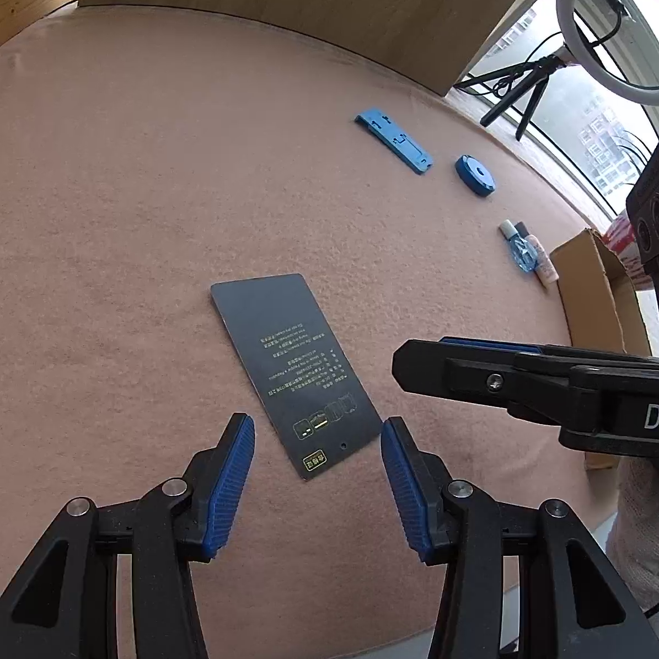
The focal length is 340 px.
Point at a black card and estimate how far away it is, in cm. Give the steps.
Position in the image: (294, 370)
Opposite edges: (247, 279), (345, 458)
Apparent span = √((345 - 247)² + (458 - 279)²) = 204 px
True span ≈ 9.9 cm
Distance = focal length × true span / apparent span = 340 × 9.9 / 204 = 16.5 cm
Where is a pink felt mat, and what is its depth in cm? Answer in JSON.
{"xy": [96, 260], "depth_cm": 13.6}
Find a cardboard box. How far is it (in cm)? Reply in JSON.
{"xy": [598, 288], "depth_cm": 26.1}
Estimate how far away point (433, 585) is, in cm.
14.6
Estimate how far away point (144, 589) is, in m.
0.04
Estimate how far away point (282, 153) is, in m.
0.21
